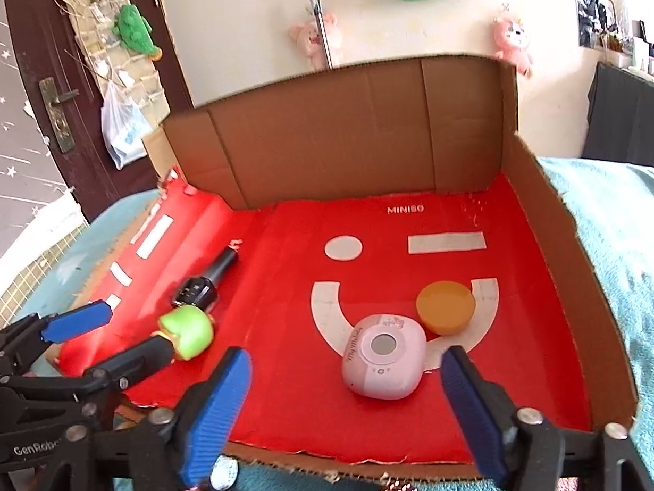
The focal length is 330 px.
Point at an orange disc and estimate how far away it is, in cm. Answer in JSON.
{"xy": [444, 304], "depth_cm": 19.4}
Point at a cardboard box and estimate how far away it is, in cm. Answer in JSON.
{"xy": [412, 123], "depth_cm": 26.7}
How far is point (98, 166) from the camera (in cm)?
81.5
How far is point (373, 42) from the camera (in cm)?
102.9
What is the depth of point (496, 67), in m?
0.213
